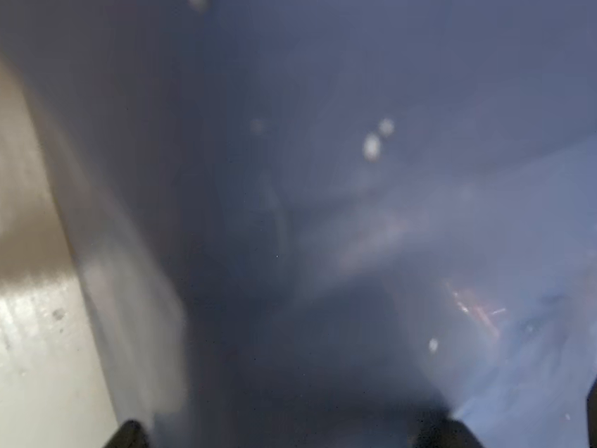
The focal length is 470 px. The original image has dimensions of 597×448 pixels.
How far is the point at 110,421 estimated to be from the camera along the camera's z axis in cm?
13.9

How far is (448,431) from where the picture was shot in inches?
3.65

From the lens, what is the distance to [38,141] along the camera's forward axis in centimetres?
9.0

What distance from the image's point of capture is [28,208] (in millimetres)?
95

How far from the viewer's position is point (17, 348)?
4.28 inches

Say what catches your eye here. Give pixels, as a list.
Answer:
- paper (350, 49)

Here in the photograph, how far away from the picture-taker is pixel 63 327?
114 millimetres

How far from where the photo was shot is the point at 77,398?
0.13m

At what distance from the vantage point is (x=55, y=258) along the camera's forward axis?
0.10m
